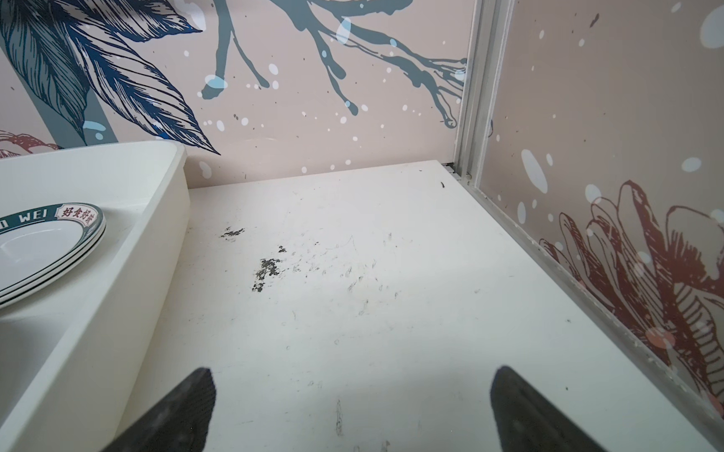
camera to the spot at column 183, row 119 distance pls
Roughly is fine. 42 cm
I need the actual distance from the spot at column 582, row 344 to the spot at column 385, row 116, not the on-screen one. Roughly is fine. 38 cm
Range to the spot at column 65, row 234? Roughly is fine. 33 cm
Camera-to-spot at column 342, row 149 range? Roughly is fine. 49 cm
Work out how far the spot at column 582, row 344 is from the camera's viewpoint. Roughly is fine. 23 cm
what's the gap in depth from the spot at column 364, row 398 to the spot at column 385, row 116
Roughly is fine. 27 cm
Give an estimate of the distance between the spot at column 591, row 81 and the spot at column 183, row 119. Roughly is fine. 52 cm
